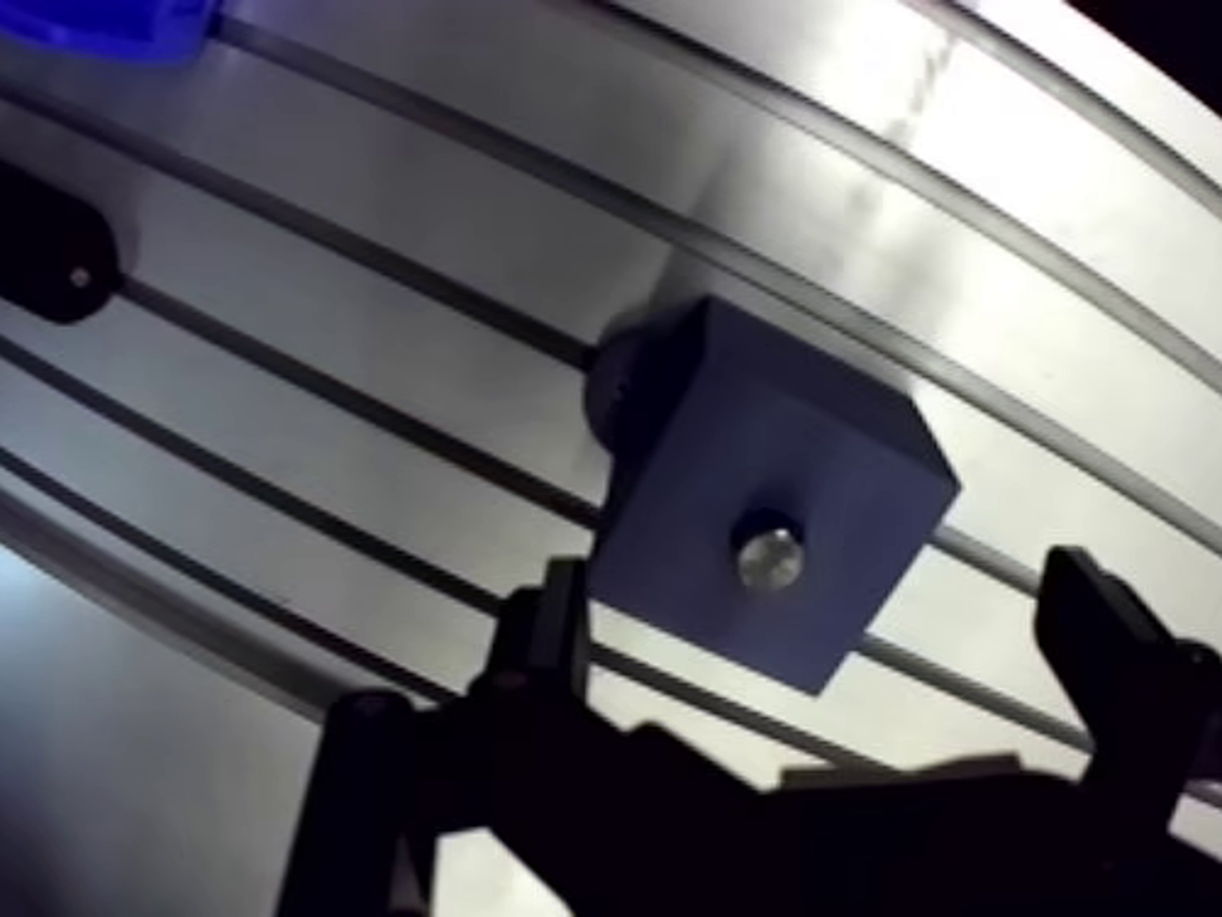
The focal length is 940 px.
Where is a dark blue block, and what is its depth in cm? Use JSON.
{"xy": [764, 440], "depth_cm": 22.9}
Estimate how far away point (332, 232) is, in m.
0.29
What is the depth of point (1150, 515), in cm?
30.4
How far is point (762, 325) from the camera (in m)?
0.28
